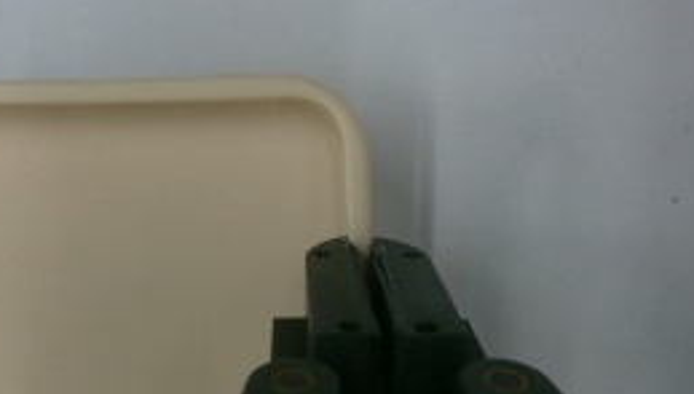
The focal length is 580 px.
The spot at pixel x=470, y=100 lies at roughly 12 centimeters from the camera.
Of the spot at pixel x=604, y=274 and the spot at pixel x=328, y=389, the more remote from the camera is the spot at pixel x=604, y=274.
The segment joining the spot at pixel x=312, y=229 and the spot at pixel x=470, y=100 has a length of 5 centimeters.
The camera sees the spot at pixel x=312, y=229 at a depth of 10 centimeters.
